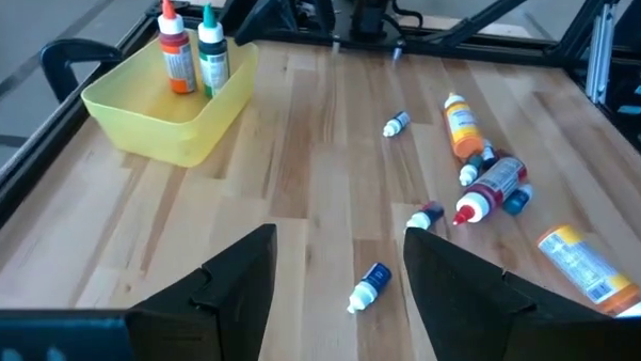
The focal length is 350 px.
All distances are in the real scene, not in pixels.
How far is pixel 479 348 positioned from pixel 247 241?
5.8 centimetres

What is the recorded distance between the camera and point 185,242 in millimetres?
316

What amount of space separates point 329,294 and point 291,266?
0.137ft

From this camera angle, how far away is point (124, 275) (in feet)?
0.945

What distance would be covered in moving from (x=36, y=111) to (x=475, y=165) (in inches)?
81.22

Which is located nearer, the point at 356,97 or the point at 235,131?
the point at 235,131

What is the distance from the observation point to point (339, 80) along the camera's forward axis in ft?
1.759

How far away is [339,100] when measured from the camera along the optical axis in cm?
49.9

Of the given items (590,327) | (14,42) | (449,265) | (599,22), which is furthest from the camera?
(14,42)

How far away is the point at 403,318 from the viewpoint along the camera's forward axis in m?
0.286

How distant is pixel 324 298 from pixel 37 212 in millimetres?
283

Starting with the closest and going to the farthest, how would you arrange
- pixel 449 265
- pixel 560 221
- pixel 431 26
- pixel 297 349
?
pixel 449 265 < pixel 297 349 < pixel 560 221 < pixel 431 26

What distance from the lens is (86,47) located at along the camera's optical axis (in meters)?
0.455

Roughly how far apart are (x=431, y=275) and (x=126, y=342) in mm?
73

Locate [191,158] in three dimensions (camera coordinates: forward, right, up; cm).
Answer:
(37.1, -14.0, 2.4)

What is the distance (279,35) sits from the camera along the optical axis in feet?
1.977

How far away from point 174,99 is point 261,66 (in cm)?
15.2

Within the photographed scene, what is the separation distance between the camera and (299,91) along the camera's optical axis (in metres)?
0.506

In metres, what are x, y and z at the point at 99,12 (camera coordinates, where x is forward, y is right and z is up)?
(2.511, -1.630, 1.240)

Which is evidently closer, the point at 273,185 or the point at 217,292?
the point at 217,292

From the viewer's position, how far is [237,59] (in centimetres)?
45.3

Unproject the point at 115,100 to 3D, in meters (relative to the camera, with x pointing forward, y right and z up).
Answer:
(0.375, -0.225, 0.087)

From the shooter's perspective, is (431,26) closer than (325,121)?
No
